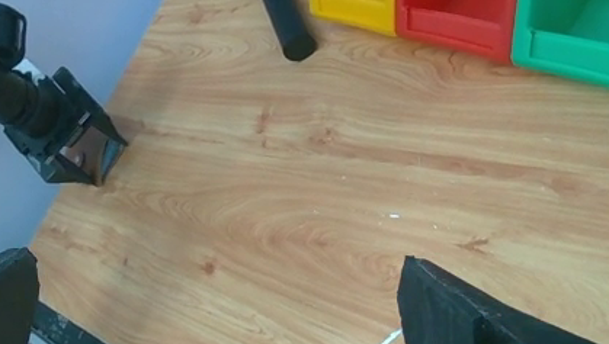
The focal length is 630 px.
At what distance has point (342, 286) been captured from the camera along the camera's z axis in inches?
20.46

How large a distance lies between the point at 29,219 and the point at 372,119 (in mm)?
556

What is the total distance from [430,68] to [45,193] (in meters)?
0.599

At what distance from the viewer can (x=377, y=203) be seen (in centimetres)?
54.1

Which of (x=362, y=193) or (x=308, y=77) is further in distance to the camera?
(x=308, y=77)

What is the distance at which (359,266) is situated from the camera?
1.706 ft

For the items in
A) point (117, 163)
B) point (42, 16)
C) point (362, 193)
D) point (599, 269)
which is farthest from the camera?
point (42, 16)

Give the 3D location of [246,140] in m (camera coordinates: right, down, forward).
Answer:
(-0.064, -0.034, 0.674)

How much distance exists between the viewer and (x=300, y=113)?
648 mm

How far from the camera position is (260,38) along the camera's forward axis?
74.7 centimetres

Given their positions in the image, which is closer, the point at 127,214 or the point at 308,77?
the point at 308,77

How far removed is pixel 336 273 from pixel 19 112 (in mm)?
384

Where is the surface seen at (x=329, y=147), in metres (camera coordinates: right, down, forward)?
(0.022, -0.023, 0.603)

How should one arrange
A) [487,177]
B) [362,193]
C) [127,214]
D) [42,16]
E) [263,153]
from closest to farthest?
[487,177] → [362,193] → [263,153] → [127,214] → [42,16]

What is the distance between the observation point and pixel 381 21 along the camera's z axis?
59.4cm

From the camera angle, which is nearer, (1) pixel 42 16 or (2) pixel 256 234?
(2) pixel 256 234

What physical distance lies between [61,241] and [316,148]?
1.253 feet

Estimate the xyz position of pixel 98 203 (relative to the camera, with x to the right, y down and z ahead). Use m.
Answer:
(-0.264, 0.041, 0.773)

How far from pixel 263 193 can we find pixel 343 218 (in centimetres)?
10.3

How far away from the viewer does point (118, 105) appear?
0.860 metres

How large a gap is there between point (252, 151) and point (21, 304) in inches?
20.77

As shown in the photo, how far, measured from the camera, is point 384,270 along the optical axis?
1.659ft

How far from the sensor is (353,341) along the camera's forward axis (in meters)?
0.490
